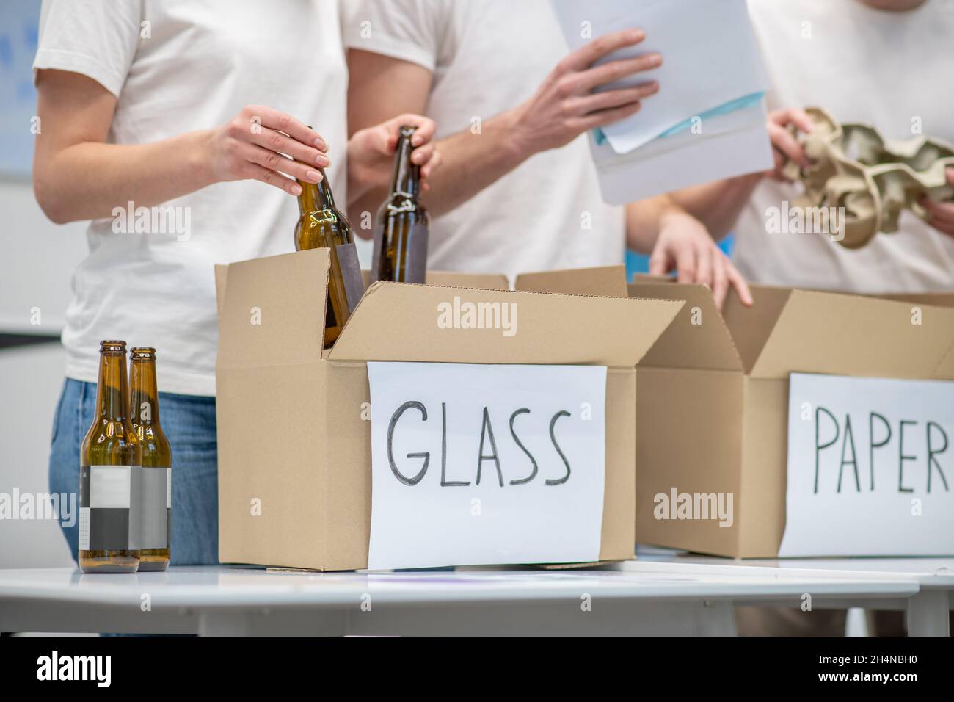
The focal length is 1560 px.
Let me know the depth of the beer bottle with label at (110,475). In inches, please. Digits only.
60.7
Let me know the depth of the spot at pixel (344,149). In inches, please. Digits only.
77.5
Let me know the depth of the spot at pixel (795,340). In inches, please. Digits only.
71.0
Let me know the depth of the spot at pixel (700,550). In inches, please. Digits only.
73.4
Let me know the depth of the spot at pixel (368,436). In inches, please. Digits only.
61.0
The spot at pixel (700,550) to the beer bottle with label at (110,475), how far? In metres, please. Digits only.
0.716
